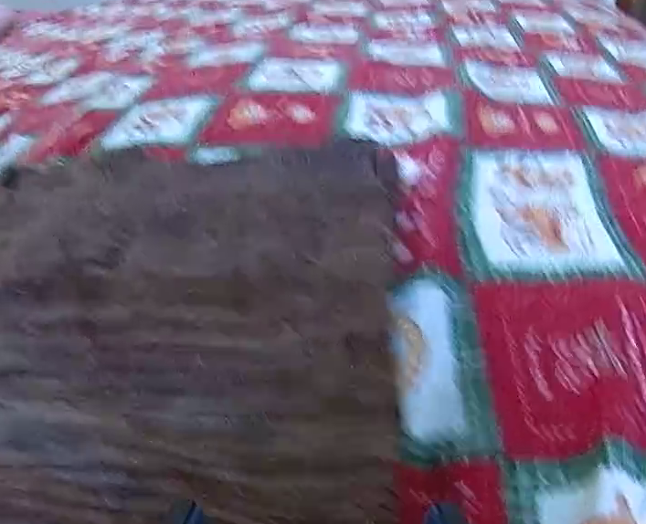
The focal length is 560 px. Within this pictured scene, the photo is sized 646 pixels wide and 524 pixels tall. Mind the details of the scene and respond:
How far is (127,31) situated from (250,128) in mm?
575

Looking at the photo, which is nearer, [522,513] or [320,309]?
[522,513]

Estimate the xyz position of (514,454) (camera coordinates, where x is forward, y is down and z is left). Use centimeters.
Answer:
(17.1, 6.2, -6.4)

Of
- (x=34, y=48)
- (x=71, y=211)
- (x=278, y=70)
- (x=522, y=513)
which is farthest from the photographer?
(x=34, y=48)

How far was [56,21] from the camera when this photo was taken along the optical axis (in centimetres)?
122.1

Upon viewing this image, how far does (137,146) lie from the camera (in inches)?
14.48

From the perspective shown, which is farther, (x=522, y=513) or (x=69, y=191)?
(x=69, y=191)

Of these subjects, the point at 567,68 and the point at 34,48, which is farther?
the point at 34,48

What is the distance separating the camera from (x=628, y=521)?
14.4 centimetres

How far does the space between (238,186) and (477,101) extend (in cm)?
23.3

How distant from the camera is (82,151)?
41.5 centimetres

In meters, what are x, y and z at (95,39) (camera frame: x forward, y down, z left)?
(0.828, -0.383, 0.365)

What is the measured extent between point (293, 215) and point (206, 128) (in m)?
0.18

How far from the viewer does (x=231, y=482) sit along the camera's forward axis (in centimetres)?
16.6

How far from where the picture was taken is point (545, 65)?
20.77 inches

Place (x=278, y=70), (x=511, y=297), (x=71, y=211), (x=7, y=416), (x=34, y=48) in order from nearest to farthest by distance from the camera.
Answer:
(x=7, y=416), (x=511, y=297), (x=71, y=211), (x=278, y=70), (x=34, y=48)

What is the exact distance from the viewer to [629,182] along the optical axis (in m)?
0.32

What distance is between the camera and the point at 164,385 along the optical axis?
0.659 ft

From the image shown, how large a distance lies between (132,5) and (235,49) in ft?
2.39

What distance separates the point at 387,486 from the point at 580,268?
153 millimetres

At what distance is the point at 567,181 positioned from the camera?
32.2cm

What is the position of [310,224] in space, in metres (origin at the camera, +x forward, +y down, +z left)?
(0.272, -0.018, 0.006)
